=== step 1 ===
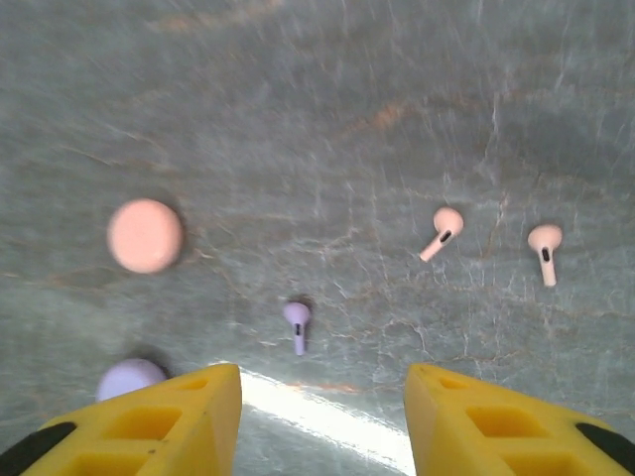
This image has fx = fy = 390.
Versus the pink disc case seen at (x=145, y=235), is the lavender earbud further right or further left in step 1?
Right
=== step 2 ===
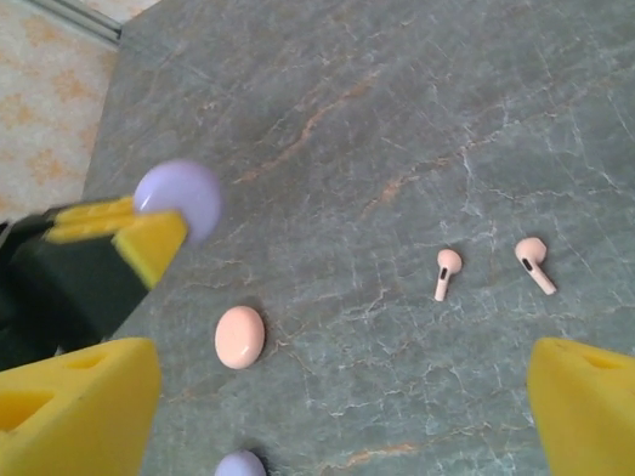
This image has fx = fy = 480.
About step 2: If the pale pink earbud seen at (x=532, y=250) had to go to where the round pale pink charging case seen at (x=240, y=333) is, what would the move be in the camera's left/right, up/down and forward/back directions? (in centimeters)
Left: 18.7 centimeters; down: 8.3 centimeters; forward: 11.4 centimeters
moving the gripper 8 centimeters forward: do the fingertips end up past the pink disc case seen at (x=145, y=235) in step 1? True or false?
False
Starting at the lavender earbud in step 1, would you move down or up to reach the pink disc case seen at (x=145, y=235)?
Up
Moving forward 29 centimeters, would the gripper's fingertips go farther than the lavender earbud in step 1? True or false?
True
